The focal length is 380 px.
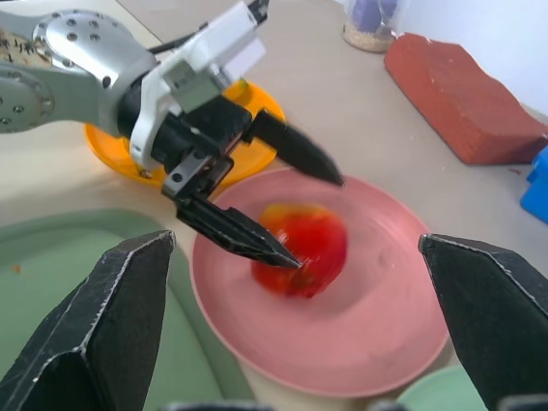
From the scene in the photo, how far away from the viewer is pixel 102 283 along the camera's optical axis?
0.068 meters

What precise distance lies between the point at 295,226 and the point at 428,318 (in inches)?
4.54

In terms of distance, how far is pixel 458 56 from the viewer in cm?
53.8

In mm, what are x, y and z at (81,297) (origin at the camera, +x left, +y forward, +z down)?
(33, 66, 16)

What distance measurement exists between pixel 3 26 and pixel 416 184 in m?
0.361

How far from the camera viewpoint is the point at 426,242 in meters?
0.098

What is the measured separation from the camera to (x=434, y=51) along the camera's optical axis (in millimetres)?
532

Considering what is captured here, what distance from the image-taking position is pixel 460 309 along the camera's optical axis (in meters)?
0.084

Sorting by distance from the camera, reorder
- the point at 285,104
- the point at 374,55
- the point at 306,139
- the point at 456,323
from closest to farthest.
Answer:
the point at 456,323 → the point at 306,139 → the point at 285,104 → the point at 374,55

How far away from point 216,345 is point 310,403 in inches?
2.63

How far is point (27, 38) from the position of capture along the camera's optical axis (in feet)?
0.716

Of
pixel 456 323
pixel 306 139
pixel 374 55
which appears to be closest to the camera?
pixel 456 323

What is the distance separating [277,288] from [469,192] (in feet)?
0.834

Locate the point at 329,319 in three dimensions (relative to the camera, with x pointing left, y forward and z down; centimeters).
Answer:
(-3.9, 26.8, 8.0)

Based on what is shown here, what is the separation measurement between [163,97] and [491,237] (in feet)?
1.039

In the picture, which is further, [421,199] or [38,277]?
[421,199]

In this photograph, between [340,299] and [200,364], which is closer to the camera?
[200,364]

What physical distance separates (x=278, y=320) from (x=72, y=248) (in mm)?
157

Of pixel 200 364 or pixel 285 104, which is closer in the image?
pixel 200 364

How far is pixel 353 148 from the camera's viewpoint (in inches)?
16.71

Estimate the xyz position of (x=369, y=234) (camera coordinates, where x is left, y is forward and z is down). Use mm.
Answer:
(-82, 327, 25)

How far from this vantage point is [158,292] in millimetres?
86

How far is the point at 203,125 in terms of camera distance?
0.230m
